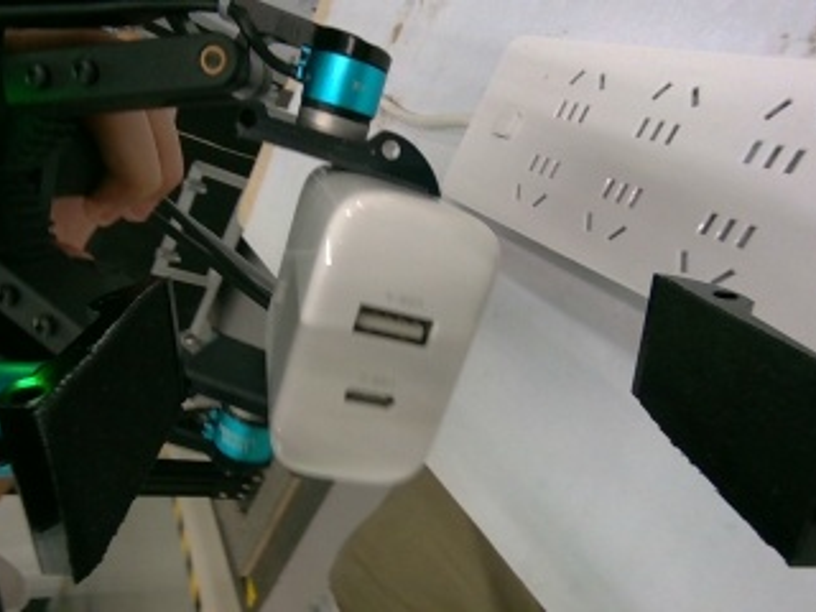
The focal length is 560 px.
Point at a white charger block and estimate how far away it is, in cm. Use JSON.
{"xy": [388, 258], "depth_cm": 6.7}
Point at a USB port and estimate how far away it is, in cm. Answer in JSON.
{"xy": [378, 322], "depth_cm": 7.0}
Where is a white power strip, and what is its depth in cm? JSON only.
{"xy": [689, 164], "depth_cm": 19.2}
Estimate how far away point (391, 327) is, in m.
0.071
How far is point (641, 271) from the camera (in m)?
0.198
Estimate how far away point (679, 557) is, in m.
0.193
